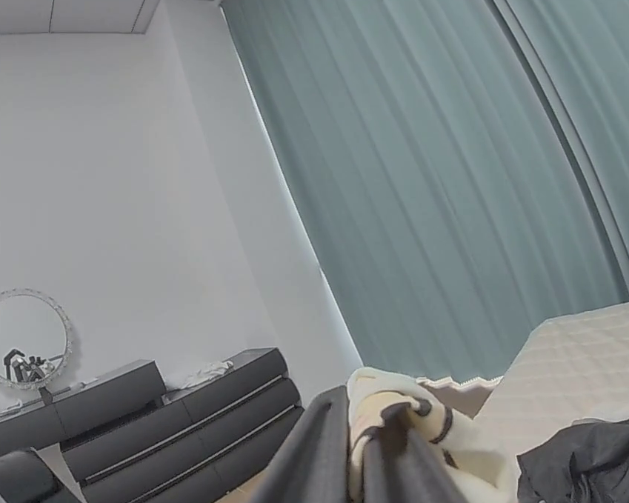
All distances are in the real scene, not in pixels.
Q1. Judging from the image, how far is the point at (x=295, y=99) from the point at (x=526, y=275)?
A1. 5.2ft.

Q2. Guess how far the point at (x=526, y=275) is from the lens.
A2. 4.8ft.

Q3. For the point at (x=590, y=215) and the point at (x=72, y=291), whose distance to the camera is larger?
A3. The point at (x=72, y=291).

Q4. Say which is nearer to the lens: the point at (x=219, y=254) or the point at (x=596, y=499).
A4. The point at (x=596, y=499).

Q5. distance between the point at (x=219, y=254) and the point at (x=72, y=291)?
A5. 2.8ft.

